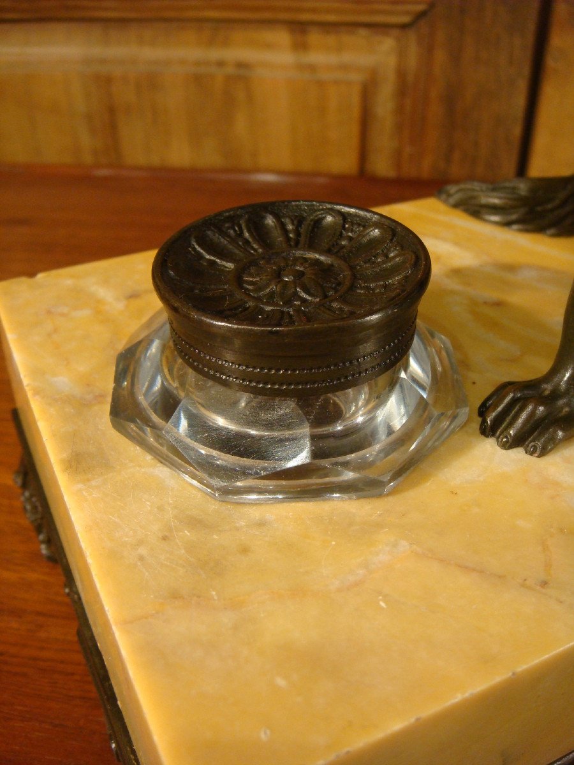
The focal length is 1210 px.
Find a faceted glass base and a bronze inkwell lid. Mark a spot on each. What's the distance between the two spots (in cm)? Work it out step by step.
Faceted glass base: pixel (287, 428), depth ≈ 23.5 cm
Bronze inkwell lid: pixel (292, 295), depth ≈ 22.9 cm
Gap across the image ≈ 2.5 cm
Depth gap = 23.5 − 22.9 = 0.6 cm
Straight-line distance = √(gap across the image² + depth gap²) = √(2.5² + 0.6²) = 2.6 cm
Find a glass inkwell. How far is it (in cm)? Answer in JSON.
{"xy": [287, 357], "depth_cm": 21.8}
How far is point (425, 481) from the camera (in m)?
0.232
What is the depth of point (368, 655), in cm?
20.1
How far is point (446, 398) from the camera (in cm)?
24.6
